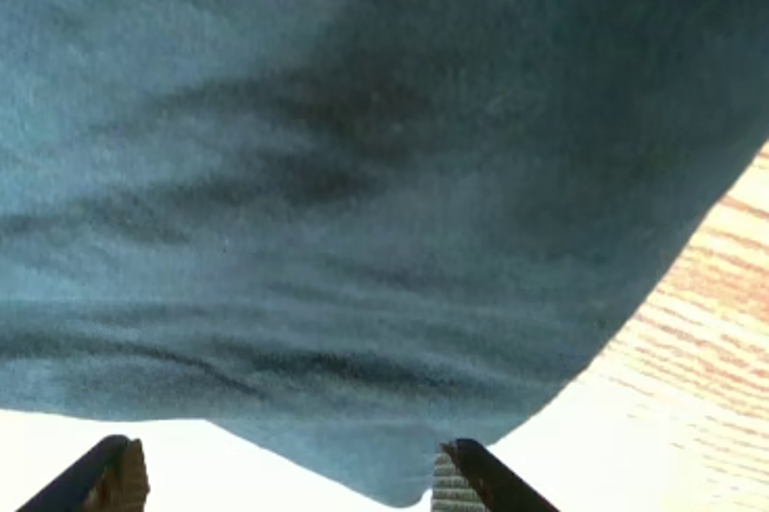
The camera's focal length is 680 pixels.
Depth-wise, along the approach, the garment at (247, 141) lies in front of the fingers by 0.076 m.
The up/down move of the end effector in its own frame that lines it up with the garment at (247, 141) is 0.025 m up.
